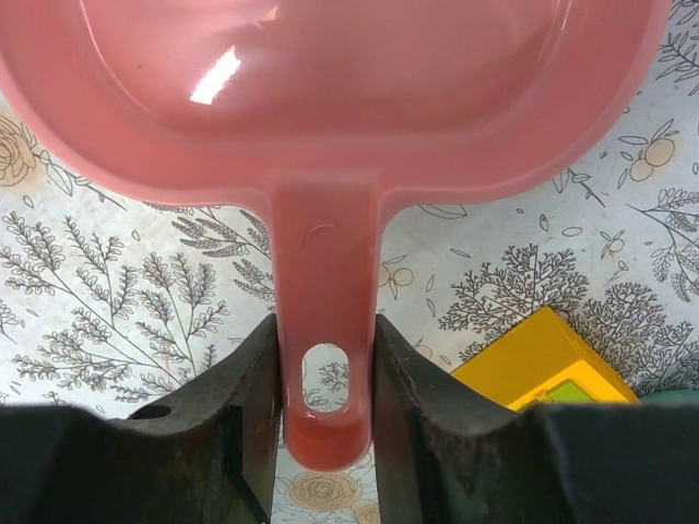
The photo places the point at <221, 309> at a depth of 18.9 cm.
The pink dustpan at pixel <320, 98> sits 12.7 cm from the camera.
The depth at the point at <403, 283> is 18.8 cm.
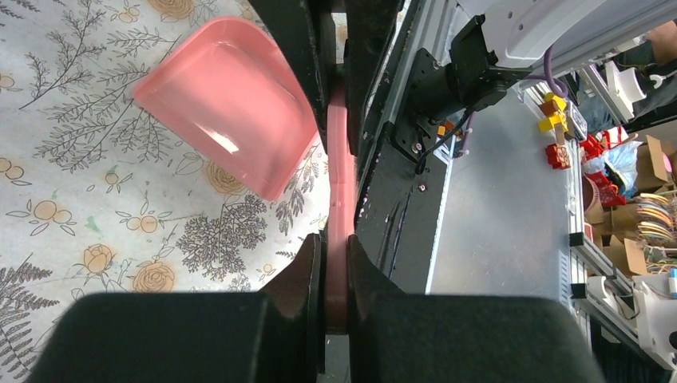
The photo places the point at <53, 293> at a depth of 21.5 cm.
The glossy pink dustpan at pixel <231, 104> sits 32.3 cm from the camera.
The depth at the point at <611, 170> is 289.4 cm.
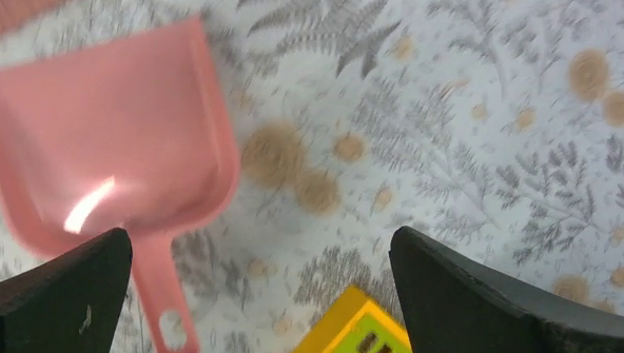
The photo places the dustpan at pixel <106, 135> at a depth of 27.6 cm.
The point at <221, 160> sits 29.9 cm from the camera.
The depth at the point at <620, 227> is 41.2 cm.
